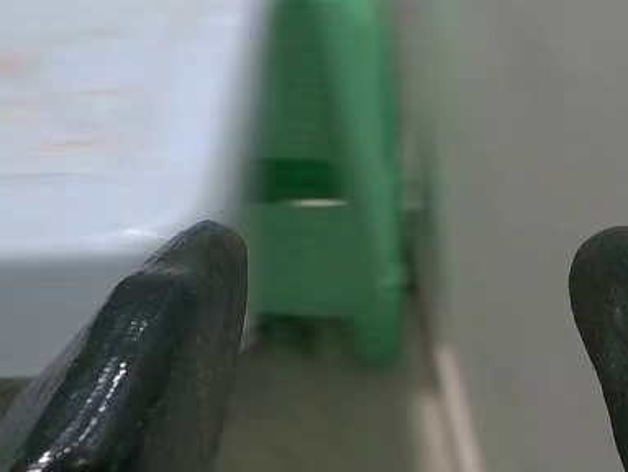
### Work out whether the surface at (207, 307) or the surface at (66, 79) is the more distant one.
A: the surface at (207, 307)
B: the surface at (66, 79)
B: the surface at (66, 79)

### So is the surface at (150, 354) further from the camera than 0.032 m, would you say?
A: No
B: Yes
B: Yes

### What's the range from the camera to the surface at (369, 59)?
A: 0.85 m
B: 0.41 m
A: 0.85 m

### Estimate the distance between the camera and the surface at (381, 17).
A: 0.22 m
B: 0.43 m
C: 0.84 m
C: 0.84 m

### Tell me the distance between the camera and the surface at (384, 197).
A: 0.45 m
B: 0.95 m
B: 0.95 m

